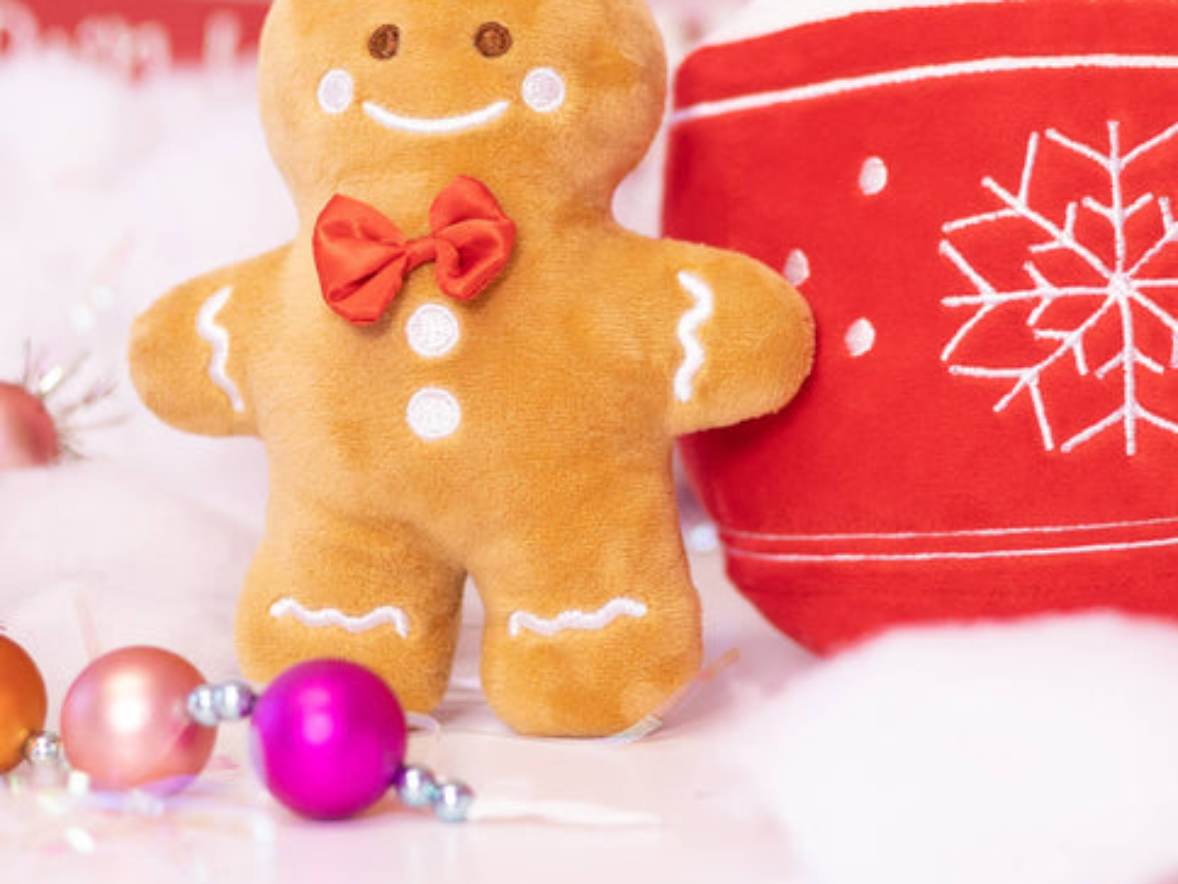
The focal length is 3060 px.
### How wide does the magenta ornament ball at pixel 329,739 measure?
30 mm

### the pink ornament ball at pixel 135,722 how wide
30 mm

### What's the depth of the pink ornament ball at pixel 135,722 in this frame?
591 mm

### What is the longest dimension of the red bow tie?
41 mm

